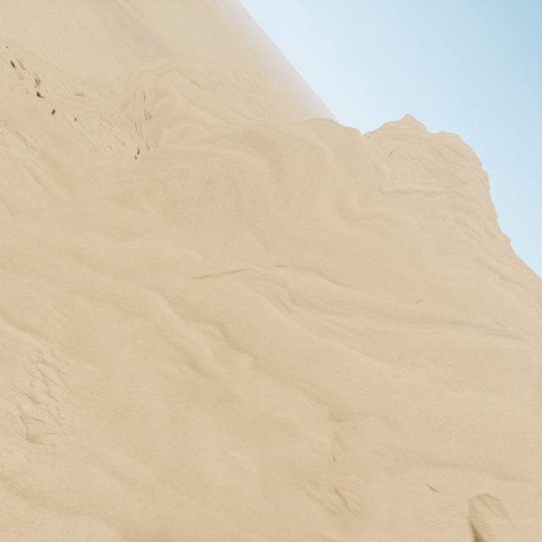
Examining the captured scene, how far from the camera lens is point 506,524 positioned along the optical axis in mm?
7172

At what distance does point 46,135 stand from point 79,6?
44197 millimetres

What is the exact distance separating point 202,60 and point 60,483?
60.5ft

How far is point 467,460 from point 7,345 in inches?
433

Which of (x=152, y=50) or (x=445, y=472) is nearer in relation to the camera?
(x=445, y=472)

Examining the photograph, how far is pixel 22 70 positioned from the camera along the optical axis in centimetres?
1647

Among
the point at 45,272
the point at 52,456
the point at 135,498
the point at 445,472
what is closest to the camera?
the point at 52,456

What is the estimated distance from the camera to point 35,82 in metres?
17.0

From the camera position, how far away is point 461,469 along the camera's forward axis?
6.88 metres

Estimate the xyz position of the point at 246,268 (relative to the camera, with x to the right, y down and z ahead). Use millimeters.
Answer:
(-688, -85, 7730)

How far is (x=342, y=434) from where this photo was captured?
7215mm

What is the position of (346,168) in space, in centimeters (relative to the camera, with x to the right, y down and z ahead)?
(216, -293, 771)

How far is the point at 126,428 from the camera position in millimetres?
5809

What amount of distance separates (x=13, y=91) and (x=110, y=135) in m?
4.11

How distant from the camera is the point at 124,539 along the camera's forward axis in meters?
5.29

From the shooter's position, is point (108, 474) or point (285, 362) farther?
point (285, 362)

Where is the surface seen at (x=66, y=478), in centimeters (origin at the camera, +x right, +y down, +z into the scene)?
(-386, 391, 512)

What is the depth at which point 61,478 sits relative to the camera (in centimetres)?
507

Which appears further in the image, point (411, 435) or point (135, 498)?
point (411, 435)

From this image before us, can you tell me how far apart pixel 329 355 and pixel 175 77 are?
14234 millimetres

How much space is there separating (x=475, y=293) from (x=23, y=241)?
1244 centimetres

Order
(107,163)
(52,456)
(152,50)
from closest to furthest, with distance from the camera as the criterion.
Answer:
(52,456)
(107,163)
(152,50)

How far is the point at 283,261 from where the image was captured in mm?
8242
